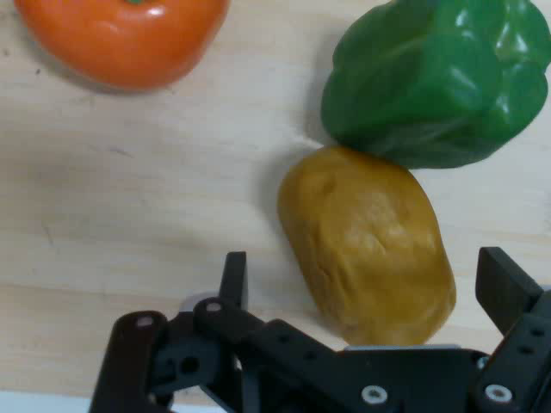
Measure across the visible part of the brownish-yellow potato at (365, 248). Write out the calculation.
Real span ≈ 5.8 cm
Edge pixels: (303, 275), (435, 218)
Span in the image = sqrt((435 - 303)^2 + (275 - 218)^2) = 144 px
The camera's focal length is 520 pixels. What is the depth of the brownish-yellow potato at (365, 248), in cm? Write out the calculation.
Distance = focal length * real span / span in the image = 520 * 5.8 / 144 = 20.9 cm
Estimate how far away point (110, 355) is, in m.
0.116
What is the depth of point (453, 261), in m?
0.250
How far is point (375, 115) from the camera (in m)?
0.201
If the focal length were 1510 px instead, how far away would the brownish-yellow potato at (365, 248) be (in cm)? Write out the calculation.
Distance = focal length * real span / span in the image = 1510 * 5.8 / 144 = 60.8 cm
